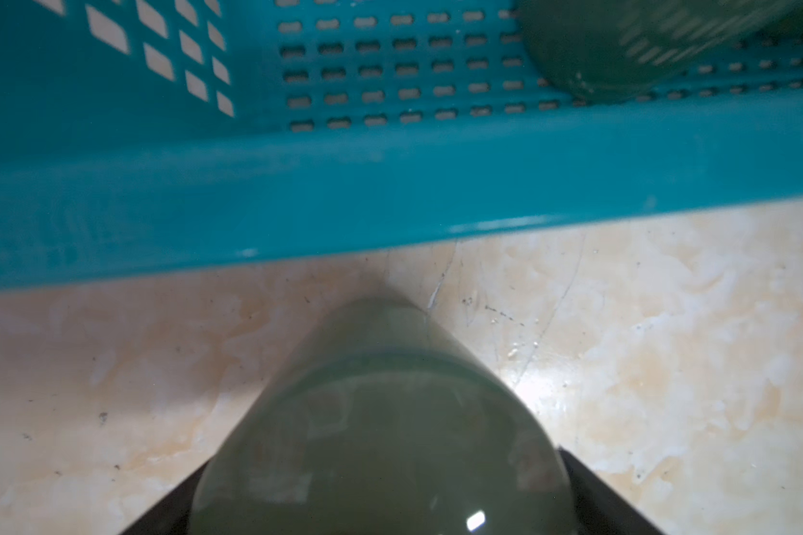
offset from gripper axis to the paler green canister at pixel (604, 46): 3.0 inches to the right; 4.2 inches up
claw tip to the turquoise basket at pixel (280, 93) distance: 5.4 inches
the paler green canister at pixel (604, 46) forward separation from the gripper tips along the gripper's axis: 2.9 inches
